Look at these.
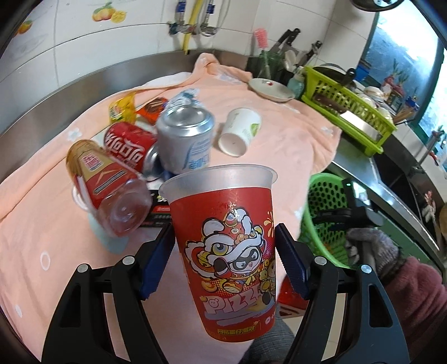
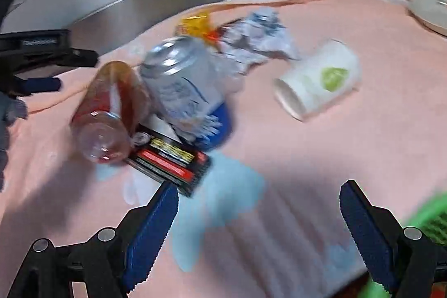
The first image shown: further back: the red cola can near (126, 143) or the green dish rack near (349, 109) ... the green dish rack
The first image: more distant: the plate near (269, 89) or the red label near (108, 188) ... the plate
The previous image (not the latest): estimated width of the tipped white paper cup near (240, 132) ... 2.2 inches
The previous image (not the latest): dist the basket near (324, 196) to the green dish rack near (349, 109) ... 12.9 inches
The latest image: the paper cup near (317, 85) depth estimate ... 9.7 inches
